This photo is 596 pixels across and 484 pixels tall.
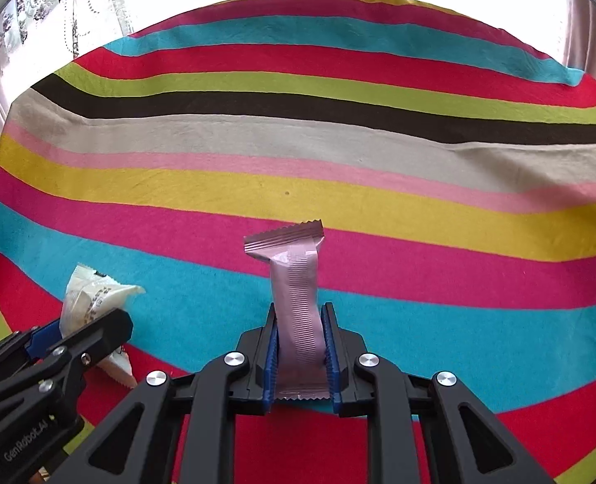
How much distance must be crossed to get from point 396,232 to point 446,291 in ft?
0.168

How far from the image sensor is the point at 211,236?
0.553 feet

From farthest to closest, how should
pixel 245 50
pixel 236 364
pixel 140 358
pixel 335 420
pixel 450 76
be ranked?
pixel 245 50 > pixel 450 76 > pixel 140 358 > pixel 335 420 > pixel 236 364

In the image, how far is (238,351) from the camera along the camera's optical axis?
81 millimetres

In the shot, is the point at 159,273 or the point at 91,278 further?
the point at 159,273

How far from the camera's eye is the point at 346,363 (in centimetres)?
7.7

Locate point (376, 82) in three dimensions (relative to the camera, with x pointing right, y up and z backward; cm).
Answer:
(9.5, 19.5, -25.5)

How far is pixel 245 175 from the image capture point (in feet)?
0.666

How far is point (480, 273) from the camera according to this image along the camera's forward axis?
5.35 inches

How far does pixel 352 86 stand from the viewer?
25.6 cm

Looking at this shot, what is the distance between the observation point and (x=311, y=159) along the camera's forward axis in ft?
0.683

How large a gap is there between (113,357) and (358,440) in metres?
0.129

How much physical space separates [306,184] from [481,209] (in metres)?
0.146

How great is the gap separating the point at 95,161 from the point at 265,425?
33.8 centimetres

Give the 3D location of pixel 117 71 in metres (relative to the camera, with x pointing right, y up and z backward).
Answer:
(-0.316, 0.303, -0.283)

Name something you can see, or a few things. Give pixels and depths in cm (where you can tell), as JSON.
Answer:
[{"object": "lace curtain", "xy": [52, 16]}, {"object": "pink snack bar", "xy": [295, 272], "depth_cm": 10.5}]

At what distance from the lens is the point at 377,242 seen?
0.514 feet

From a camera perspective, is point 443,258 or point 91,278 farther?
point 443,258
